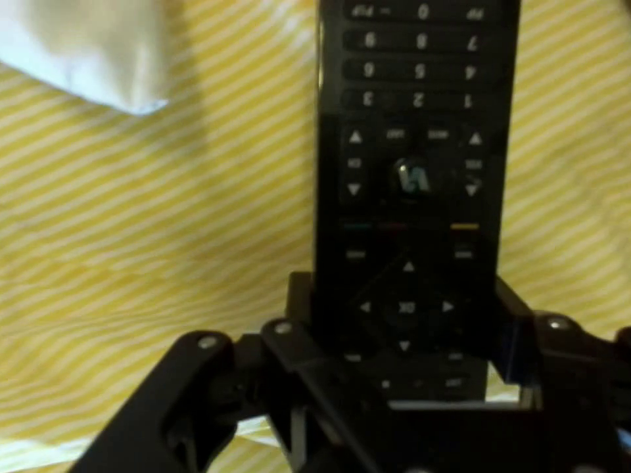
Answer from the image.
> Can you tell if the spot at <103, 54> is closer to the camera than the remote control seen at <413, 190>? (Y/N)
N.
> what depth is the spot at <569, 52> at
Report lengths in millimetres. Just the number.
241
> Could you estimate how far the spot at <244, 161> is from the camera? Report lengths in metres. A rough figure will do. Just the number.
0.24
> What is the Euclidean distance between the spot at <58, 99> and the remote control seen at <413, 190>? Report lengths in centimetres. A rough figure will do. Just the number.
19
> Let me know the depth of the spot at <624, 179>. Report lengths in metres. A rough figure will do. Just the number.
0.25
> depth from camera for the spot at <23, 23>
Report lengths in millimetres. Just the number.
186
